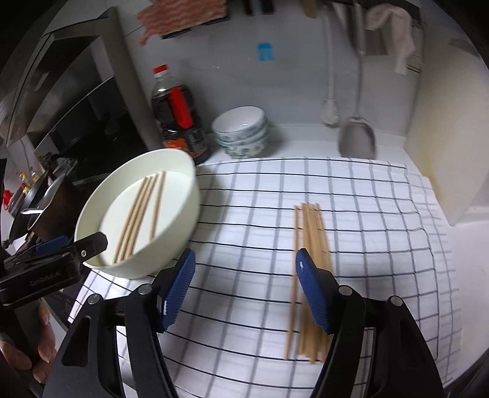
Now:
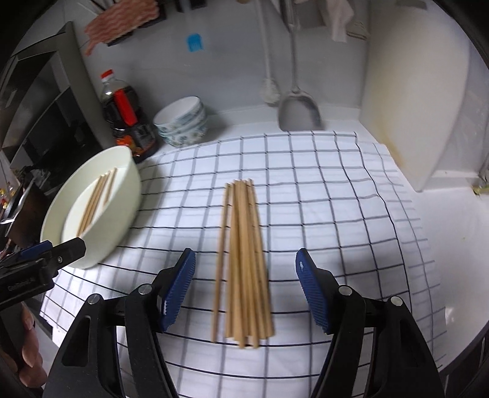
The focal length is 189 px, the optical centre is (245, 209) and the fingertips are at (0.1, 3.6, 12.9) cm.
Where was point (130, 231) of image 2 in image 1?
[188, 244]
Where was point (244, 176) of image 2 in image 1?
[311, 199]
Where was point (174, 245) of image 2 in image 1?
[243, 265]
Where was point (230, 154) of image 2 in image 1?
[295, 174]
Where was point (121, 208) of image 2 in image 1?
[184, 220]
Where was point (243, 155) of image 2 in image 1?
[308, 177]
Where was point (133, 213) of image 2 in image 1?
[194, 225]
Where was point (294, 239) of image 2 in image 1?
[358, 266]
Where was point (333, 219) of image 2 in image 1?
[388, 249]
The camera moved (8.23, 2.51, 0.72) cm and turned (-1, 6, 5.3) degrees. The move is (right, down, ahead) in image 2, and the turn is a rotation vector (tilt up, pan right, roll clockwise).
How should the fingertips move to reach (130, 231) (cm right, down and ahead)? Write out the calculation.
Same point in image 1: (188, 244)
Lens distortion: too large to triangulate
Depth ≈ 28.7 cm
Right of the camera ≈ -20.4 cm
Down from the camera ≈ 4.0 cm
From the fingertips = (right, down, depth) − fingertips = (-20.4, 4.0, 28.7) − (0.1, 3.6, 12.9) = (-20.5, 0.4, 15.8) cm
Would closing now pinch that exact spot? no
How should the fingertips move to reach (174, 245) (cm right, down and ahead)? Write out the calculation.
Same point in image 1: (243, 265)
Lens distortion: too large to triangulate
Depth ≈ 25.9 cm
Right of the camera ≈ -10.4 cm
Down from the camera ≈ 5.4 cm
From the fingertips = (right, down, depth) − fingertips = (-10.4, 5.4, 25.9) − (0.1, 3.6, 12.9) = (-10.5, 1.8, 13.0) cm
Would closing now pinch that exact spot? no
